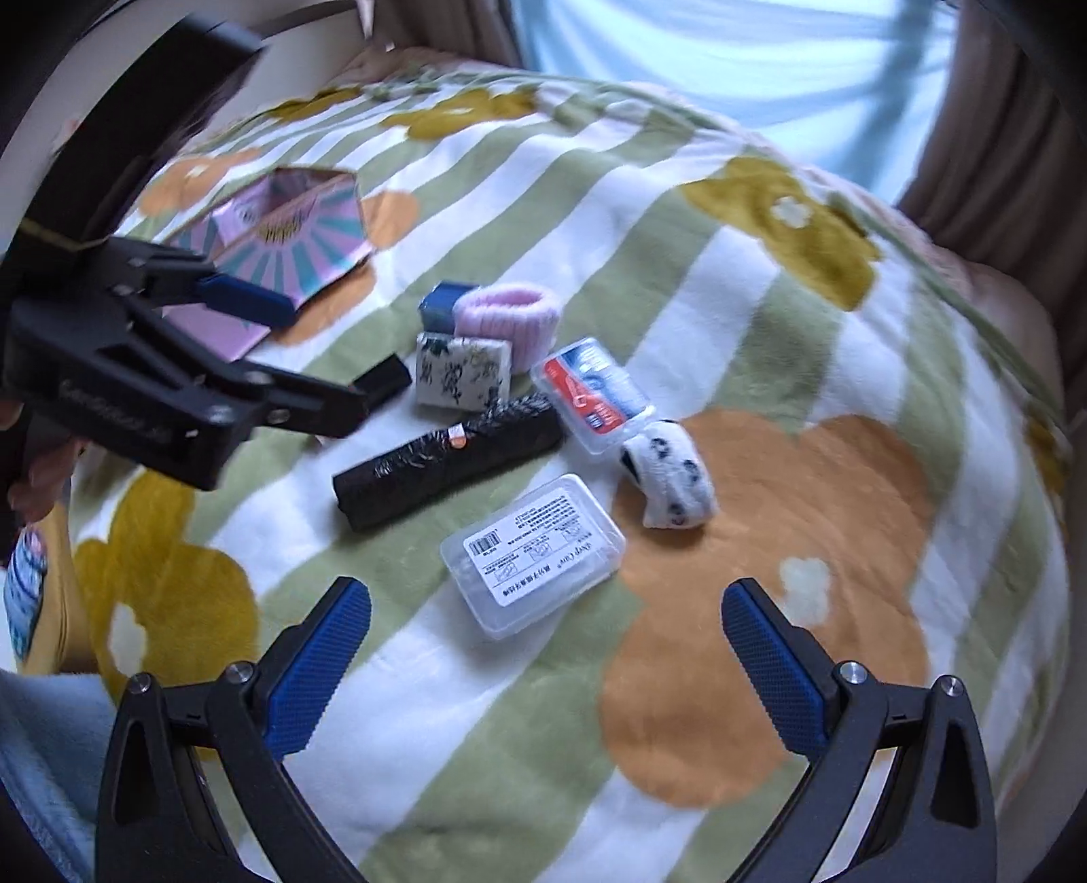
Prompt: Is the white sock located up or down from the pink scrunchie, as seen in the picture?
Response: Down

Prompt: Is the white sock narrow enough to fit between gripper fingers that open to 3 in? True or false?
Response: True

